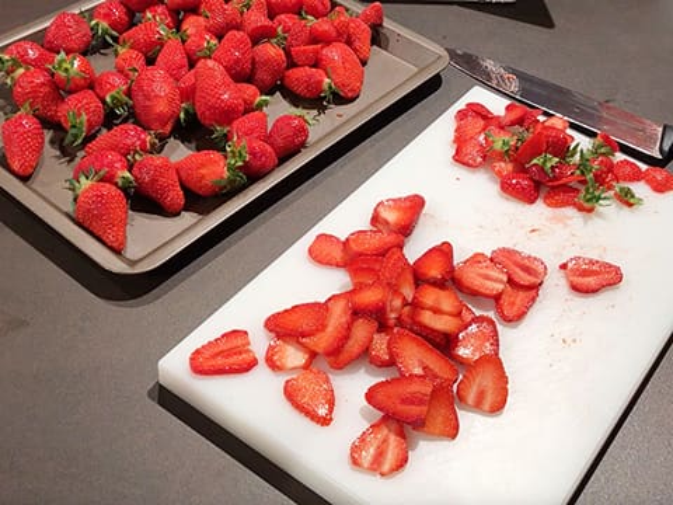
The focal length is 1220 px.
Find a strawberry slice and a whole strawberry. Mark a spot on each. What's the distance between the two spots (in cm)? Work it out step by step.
Strawberry slice: at (419, 358), depth ≈ 63.4 cm
Whole strawberry: at (101, 211), depth ≈ 69.4 cm
Gap in the image plane ≈ 19.3 cm
Depth gap = 69.4 - 63.4 = 6.0 cm
Total distance = √(gap in the image plane² + depth gap²) = √(19.3² + 6.0²) = 20.2 cm
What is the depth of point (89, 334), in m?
0.68
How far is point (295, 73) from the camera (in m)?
0.82
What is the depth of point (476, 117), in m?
0.80
